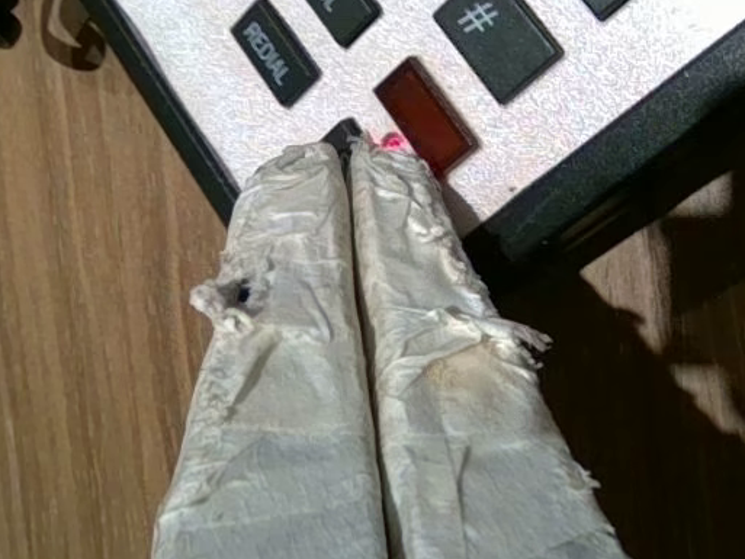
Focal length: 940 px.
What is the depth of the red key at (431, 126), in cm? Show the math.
True span ~ 1.5 cm
Opposite edges: (392, 71), (457, 162)
Span in the image = sqrt((457 - 392)**2 + (162 - 71)**2) = 112 px
Distance = focal length * true span / span in the image = 940 * 1.5 / 112 = 12.6 cm
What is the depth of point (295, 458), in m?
0.078
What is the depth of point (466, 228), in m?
0.121
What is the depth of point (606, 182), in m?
0.110
